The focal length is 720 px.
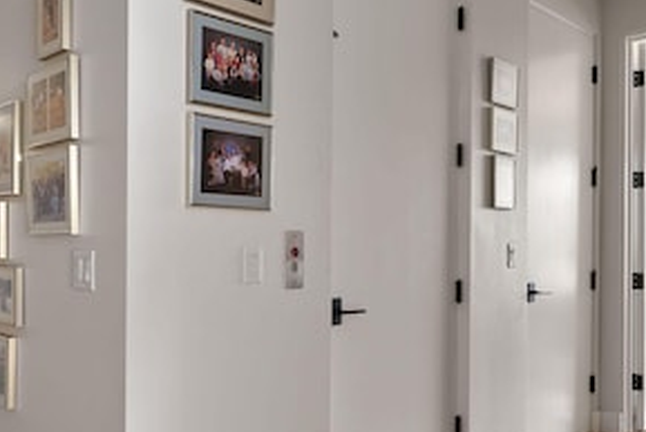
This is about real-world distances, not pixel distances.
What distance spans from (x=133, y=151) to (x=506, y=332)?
2176 millimetres

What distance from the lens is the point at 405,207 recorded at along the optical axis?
3.00 m

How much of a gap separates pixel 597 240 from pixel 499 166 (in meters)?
1.36

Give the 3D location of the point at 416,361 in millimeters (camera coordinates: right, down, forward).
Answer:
(392, 616, 3029)

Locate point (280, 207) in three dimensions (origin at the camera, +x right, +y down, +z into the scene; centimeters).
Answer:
(-14, -3, 234)

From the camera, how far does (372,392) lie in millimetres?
2805

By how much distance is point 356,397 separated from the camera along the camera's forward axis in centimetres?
273

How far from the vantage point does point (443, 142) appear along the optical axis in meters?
3.21

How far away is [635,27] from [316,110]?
8.97 ft

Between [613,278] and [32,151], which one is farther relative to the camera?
[613,278]

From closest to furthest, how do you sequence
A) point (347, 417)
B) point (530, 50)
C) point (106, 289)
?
1. point (106, 289)
2. point (347, 417)
3. point (530, 50)

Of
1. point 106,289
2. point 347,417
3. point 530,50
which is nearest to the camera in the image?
point 106,289

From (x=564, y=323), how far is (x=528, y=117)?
1181mm

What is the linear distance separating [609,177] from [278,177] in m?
2.75

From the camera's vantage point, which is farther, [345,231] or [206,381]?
[345,231]

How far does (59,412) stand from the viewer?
7.15 ft

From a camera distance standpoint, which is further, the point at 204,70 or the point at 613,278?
the point at 613,278

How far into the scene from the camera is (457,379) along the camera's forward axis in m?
3.20

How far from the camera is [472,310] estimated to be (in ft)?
10.5

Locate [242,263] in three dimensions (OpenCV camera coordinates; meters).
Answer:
(-0.25, 0.15, 2.22)

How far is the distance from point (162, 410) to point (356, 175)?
119cm

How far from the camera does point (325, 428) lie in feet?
8.12

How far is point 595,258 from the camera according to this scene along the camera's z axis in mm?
4369
